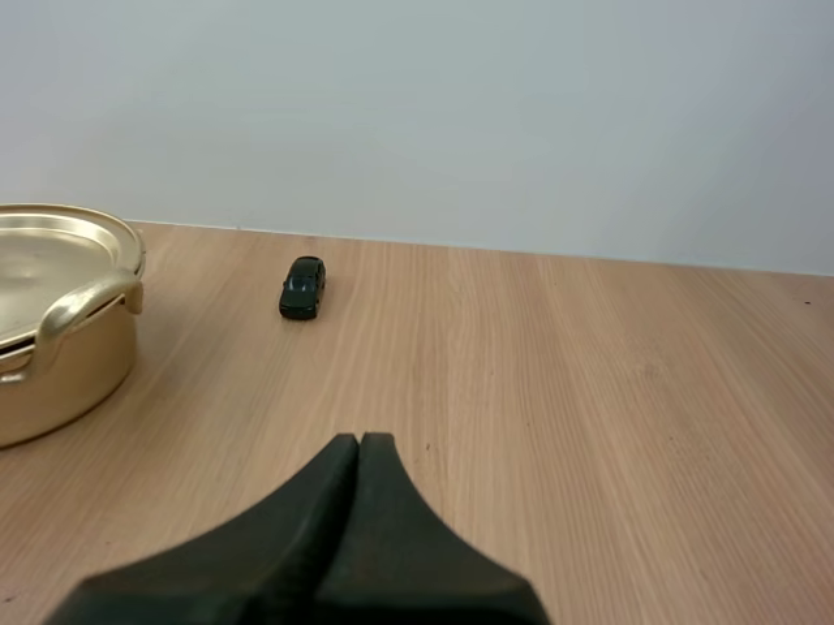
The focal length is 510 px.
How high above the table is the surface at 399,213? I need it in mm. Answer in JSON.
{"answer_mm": 29}
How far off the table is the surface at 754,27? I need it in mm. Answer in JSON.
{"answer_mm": 202}
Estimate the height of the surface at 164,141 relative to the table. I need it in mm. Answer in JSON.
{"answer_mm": 80}
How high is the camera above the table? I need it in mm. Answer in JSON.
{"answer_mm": 220}
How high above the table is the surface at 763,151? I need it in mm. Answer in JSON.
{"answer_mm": 113}
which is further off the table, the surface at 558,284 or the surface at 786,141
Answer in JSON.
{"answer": "surface at 786,141"}
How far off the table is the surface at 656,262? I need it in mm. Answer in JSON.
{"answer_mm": 0}
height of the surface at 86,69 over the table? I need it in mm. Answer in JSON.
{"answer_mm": 135}
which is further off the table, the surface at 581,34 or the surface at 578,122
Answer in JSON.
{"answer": "surface at 581,34"}
